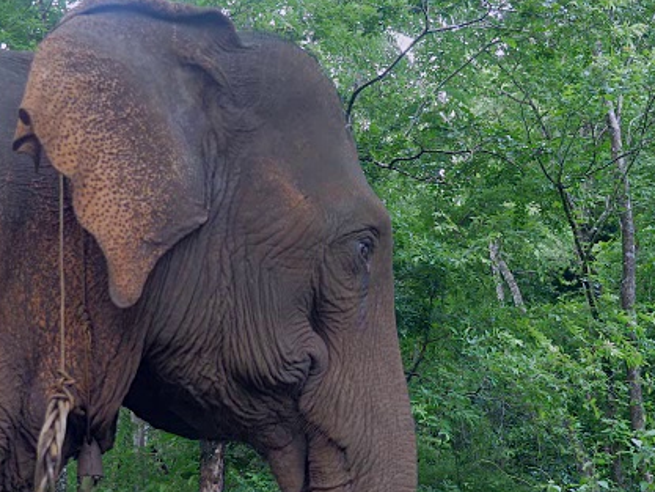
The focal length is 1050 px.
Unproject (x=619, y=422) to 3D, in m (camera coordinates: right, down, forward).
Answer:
(1.90, 1.15, 6.89)

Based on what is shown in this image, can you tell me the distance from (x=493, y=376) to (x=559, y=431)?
0.62 meters

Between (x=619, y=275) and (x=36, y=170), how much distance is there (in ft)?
31.1

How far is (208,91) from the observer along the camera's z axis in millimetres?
2918

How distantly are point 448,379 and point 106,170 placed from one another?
18.6 feet

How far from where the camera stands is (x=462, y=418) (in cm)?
778

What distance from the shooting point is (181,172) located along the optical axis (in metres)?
2.65

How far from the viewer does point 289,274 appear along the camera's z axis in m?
2.92

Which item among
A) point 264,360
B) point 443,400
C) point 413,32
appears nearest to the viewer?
point 264,360

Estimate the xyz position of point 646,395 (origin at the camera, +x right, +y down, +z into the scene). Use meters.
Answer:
(2.66, 1.25, 8.83)

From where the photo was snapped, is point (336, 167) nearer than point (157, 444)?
Yes

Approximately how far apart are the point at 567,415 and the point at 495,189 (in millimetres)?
1824

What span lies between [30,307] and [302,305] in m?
0.78

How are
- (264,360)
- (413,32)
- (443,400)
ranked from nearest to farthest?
1. (264,360)
2. (443,400)
3. (413,32)

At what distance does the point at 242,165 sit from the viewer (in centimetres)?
292

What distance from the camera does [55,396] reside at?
8.18 ft

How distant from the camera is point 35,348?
2.56 m

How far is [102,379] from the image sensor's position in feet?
8.88

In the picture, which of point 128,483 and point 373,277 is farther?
point 128,483

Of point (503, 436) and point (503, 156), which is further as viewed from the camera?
point (503, 436)

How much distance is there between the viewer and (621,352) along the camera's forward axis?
7237mm

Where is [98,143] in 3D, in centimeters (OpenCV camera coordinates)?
(-55, -24, 250)

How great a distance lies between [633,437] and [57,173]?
4.37 m
